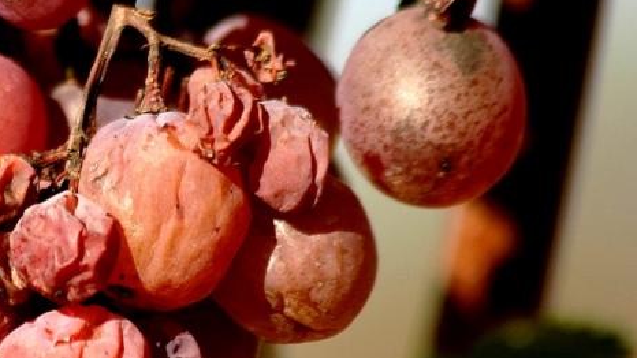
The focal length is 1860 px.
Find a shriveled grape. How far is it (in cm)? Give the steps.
Position in the image: (166, 208)
Edges: (131, 119), (200, 298)
Size in pixels = √((200 − 131)² + (298 − 119)²) = 192 px
True size ≈ 1.4 cm
Depth = focal length × true size ÷ size in pixels = 1860 × 1.4 ÷ 192 = 13.6 cm
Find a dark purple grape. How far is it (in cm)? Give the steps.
Position in the image: (432, 108)
Edges: (391, 15), (472, 197)
Size in pixels = √((472 − 391)² + (197 − 15)²) = 199 px
True size ≈ 1.6 cm
Depth = focal length × true size ÷ size in pixels = 1860 × 1.6 ÷ 199 = 15.0 cm
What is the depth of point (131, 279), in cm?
13.7
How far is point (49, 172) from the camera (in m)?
0.14
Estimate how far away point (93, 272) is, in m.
0.13
